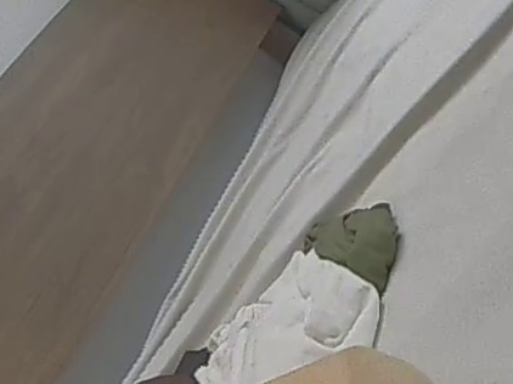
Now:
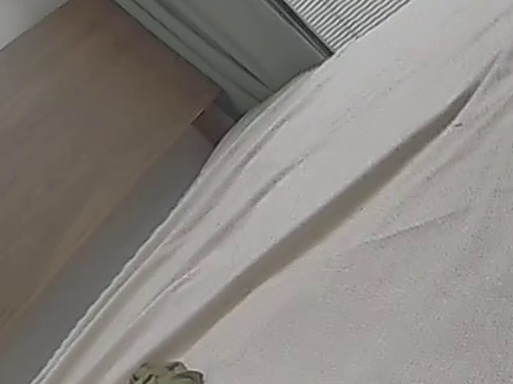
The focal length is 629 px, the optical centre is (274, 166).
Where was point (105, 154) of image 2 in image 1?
[189, 79]
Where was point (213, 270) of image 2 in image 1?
[349, 142]
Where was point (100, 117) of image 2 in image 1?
[178, 45]
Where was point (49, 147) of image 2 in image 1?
[137, 79]
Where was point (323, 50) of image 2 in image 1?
out of view
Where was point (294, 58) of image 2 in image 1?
out of view
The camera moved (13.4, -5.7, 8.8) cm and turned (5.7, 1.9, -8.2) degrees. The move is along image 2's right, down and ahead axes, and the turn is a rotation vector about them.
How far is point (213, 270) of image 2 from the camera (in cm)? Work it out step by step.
Match in image 1: (349, 142)
Lens distortion: small
Without the rotation = (349, 142) rotated by (-5.7, -1.9, 8.2) degrees = (326, 214)
Disparity in x = 326 - 213 = 113 px
Pixels from centre = 326 - 274 = 52 px
Depth = (focal length * move right - pixels from centre * move ahead) / disparity = (629 * 13.4 - 52 * 8.8) / 113 = (8428.6 - 457.6) / 113 = 7971 / 113 = 70.5 cm
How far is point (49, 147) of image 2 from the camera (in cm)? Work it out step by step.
Match in image 1: (137, 79)
Lens distortion: too large to triangulate
Depth by eye ≈ 117.9 cm
